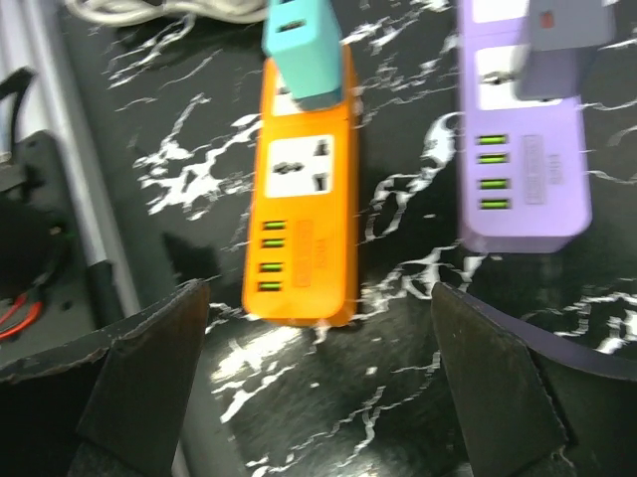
<question>Estimate the real-world distance between pixel 25,135 and pixel 168,412.</question>
<answer>Around 303 millimetres.</answer>
<question>Can you see whether pixel 25,135 or pixel 618,79 is farther from the camera?</question>
<answer>Pixel 25,135.</answer>
<question>Guess how far pixel 168,412 is from the lens.</question>
<answer>Around 113 millimetres.</answer>
<question>Estimate the camera's range to pixel 242,29.</question>
<answer>Around 287 millimetres.</answer>
<question>Please give distance of pixel 618,79 from pixel 265,305.</question>
<answer>Around 219 millimetres.</answer>
<question>What is the distance between the camera and pixel 288,96?</question>
<answer>Around 217 millimetres.</answer>
<question>what's the real distance pixel 288,96 to pixel 242,29</question>
<answer>Around 111 millimetres.</answer>
